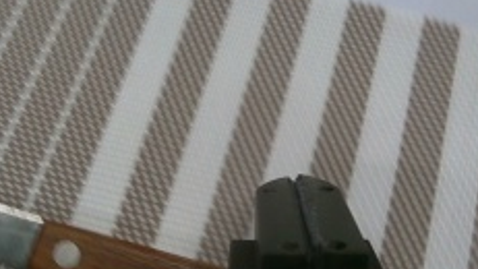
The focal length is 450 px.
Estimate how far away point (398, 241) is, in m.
0.116
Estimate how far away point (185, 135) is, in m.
0.122
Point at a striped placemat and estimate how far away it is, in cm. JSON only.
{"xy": [456, 116], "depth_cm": 12.5}
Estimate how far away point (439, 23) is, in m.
0.133
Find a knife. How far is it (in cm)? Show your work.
Position in the image: (19, 241)
Opposite edges: (2, 263), (18, 212)
Apparent size = √((18 - 2)² + (263 - 212)²) = 53 px
True size ≈ 1.3 cm
Distance = focal length × true size / apparent size = 450 × 1.3 / 53 = 11.0 cm
